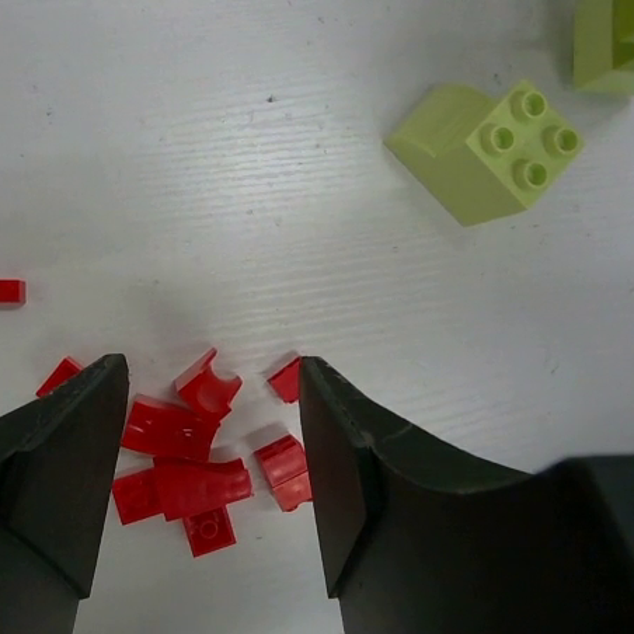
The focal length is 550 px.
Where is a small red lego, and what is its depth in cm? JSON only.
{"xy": [208, 530], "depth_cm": 19.2}
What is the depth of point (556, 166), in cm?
18.0
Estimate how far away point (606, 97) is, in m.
0.224
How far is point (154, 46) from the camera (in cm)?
20.0
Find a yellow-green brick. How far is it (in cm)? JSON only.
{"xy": [486, 153], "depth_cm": 17.6}
